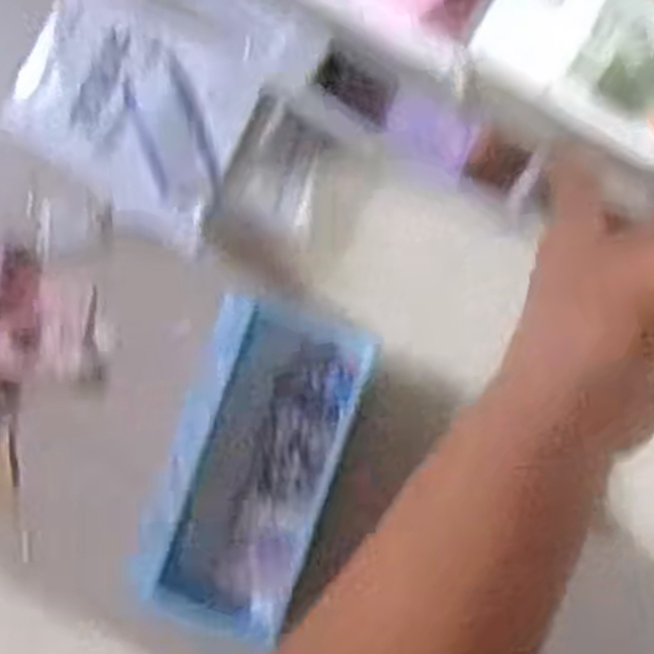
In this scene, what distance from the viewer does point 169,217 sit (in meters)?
1.11

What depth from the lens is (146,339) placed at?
1259 millimetres

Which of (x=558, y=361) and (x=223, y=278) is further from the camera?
(x=223, y=278)

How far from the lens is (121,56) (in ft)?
3.68

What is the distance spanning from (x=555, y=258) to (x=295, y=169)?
0.82m

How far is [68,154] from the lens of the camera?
1.16 m

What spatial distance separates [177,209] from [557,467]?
0.81 m

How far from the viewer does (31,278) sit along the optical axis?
125.9 centimetres

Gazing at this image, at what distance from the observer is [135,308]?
125.5cm

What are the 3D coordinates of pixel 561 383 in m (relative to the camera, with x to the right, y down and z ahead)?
(0.077, 0.018, 0.350)

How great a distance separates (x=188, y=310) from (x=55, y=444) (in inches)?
8.33

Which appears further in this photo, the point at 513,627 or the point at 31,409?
the point at 31,409

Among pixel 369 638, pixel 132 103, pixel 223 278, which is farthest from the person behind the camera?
pixel 223 278

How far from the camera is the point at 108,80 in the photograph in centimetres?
113.4

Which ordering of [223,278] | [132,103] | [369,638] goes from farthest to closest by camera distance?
[223,278]
[132,103]
[369,638]

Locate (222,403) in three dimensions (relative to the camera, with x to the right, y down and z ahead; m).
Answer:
(-0.113, 0.080, 1.178)

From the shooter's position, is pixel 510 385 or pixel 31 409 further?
pixel 31 409

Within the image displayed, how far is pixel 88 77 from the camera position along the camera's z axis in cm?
113.7

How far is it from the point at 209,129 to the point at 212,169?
43 millimetres

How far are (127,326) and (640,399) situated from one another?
3.155 feet

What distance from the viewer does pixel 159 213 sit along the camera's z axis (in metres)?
1.11

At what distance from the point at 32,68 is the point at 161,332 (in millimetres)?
331

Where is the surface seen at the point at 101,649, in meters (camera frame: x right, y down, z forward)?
(-0.249, 0.356, 1.252)
